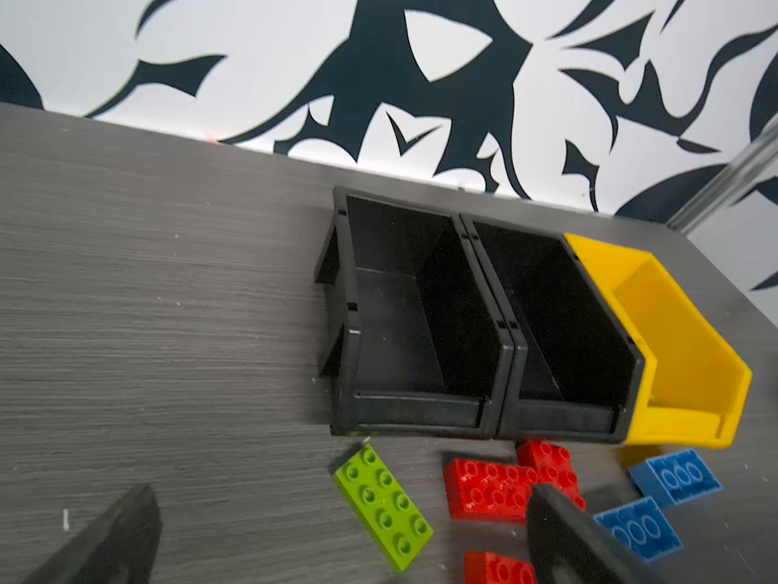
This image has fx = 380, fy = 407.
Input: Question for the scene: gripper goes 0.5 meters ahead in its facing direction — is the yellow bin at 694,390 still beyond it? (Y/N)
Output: N
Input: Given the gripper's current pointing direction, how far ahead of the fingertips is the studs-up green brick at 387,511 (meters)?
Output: 0.094 meters
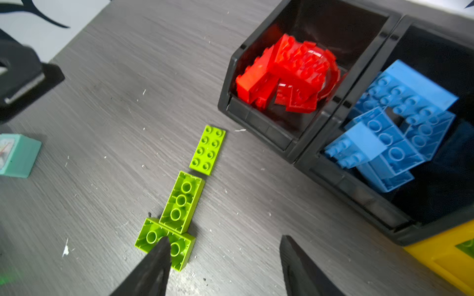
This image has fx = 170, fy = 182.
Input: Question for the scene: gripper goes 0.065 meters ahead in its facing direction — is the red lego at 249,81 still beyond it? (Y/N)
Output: Y
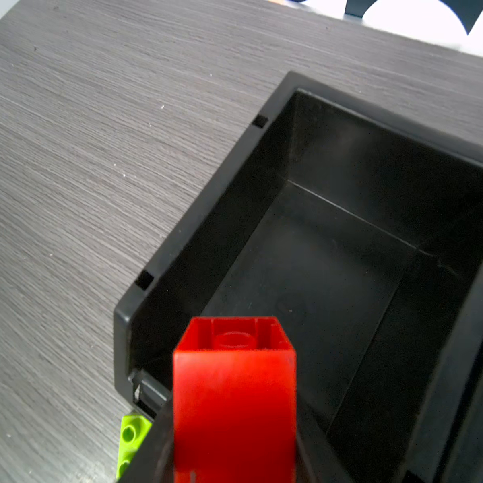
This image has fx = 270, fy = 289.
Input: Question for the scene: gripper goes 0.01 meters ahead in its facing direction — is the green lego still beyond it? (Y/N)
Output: Y
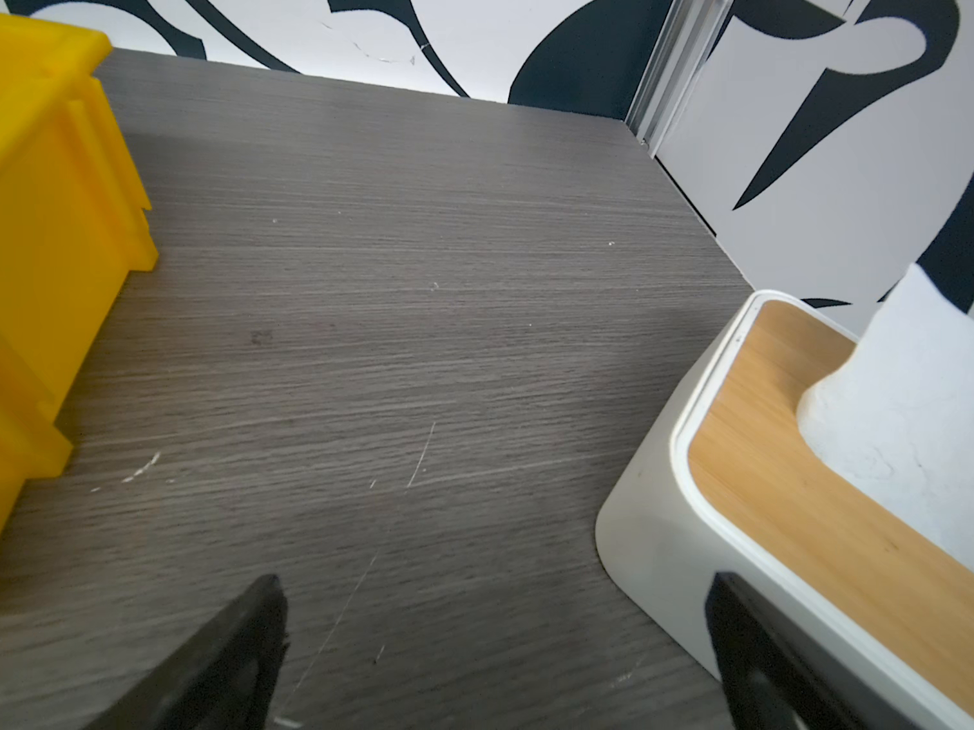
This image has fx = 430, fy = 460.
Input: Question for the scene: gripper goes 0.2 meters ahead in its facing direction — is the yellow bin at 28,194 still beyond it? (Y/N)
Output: N
